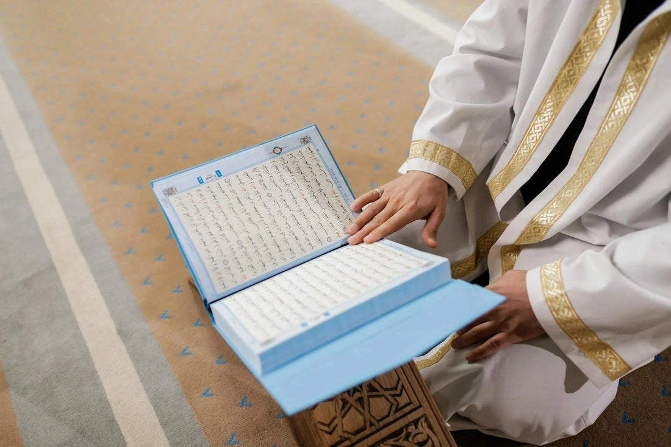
Query: How distant is the carved wooden book stand at (376, 415) from the robe cuff at (563, 320), in inches?
Result: 9.7
Query: Roughly how long would you say the book page at (318, 287) is, in inches?
Result: 8.3
